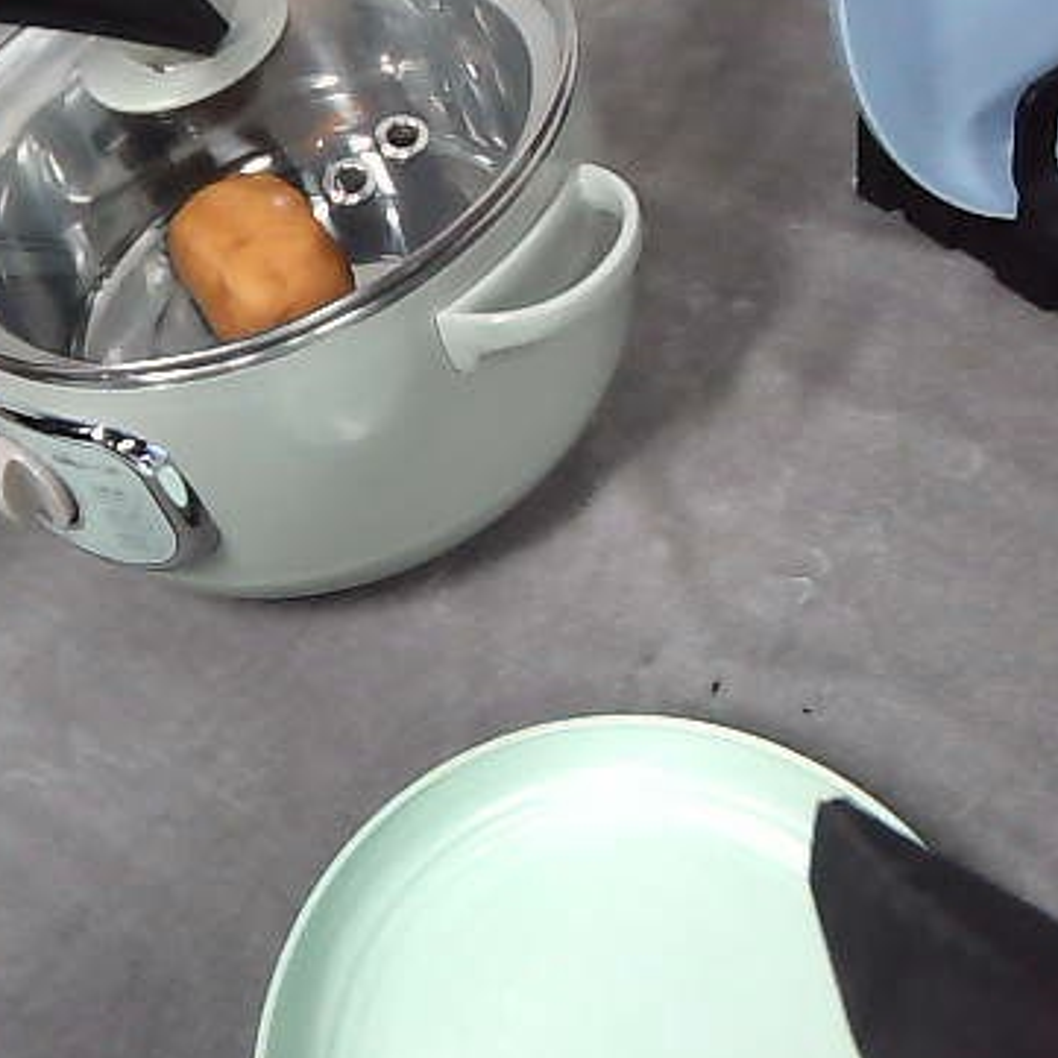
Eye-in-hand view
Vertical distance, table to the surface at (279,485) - 84 mm
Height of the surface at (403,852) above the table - 19 mm
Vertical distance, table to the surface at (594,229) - 105 mm
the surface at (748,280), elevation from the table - 0 mm
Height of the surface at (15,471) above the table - 95 mm
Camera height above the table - 386 mm
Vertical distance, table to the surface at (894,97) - 76 mm
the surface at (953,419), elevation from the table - 0 mm
